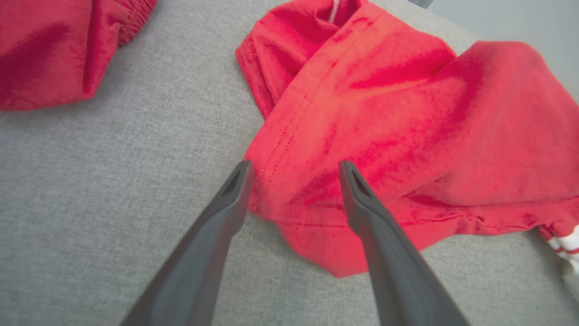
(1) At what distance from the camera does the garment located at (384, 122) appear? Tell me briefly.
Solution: Along the camera's viewing axis, the garment located at (384, 122) is 13.8 centimeters out.
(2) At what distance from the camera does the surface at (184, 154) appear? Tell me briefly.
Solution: Along the camera's viewing axis, the surface at (184, 154) is 13.0 centimeters out.
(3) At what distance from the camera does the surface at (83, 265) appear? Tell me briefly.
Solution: Along the camera's viewing axis, the surface at (83, 265) is 10.4 centimeters out.
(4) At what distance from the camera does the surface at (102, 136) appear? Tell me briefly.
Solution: Along the camera's viewing axis, the surface at (102, 136) is 12.3 centimeters out.
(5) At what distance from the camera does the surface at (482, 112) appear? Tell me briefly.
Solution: Along the camera's viewing axis, the surface at (482, 112) is 12.5 centimeters out.
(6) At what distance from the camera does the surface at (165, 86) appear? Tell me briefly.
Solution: Along the camera's viewing axis, the surface at (165, 86) is 14.1 centimeters out.
